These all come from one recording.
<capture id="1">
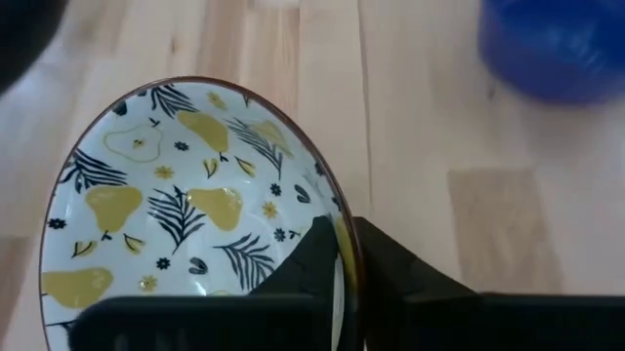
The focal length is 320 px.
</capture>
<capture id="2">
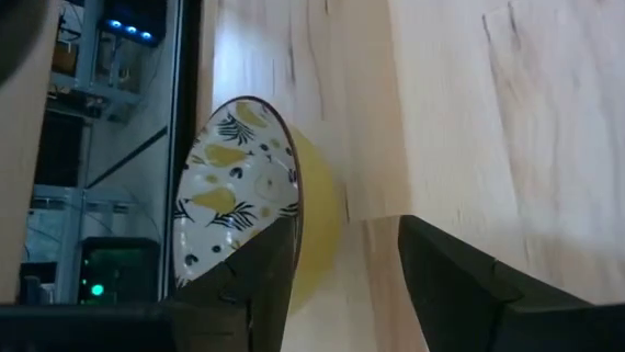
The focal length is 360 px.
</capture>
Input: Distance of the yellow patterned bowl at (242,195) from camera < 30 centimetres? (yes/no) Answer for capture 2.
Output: yes
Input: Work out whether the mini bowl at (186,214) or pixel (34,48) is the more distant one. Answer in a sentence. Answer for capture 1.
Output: The farther one is pixel (34,48).
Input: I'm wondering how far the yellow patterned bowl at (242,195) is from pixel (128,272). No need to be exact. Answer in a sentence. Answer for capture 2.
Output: It comes to 293 centimetres.
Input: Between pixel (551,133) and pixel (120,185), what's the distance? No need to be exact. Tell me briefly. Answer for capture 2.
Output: ~378 centimetres
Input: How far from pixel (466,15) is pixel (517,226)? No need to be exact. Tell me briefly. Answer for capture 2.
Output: ~9 centimetres
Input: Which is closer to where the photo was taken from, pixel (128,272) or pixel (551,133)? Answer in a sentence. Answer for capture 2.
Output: Pixel (551,133) sits closer.
